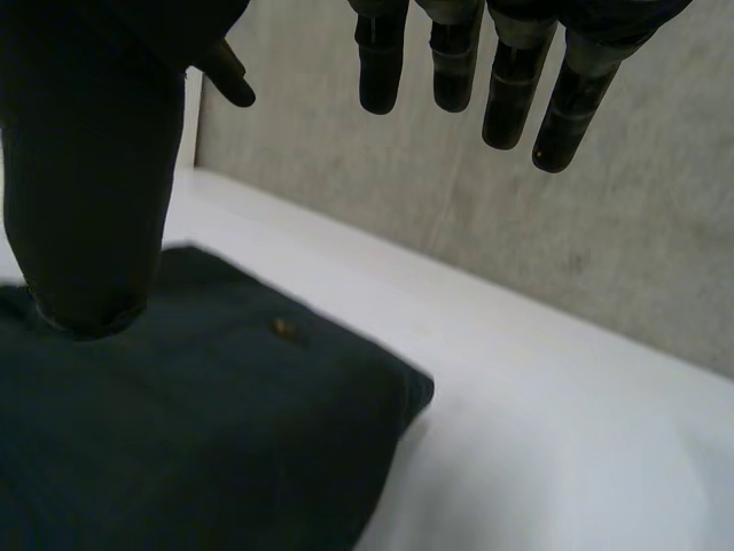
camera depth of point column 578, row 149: 58.9 cm
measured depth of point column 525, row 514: 26.2 cm
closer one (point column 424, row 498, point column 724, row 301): point column 424, row 498
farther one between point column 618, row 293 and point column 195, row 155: point column 195, row 155
